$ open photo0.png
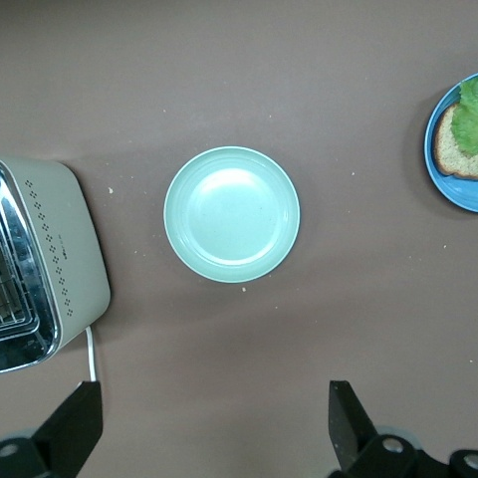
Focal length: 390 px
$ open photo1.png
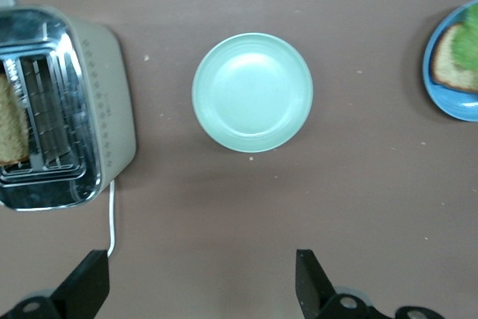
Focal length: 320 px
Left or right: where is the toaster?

left

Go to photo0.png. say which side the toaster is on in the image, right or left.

left

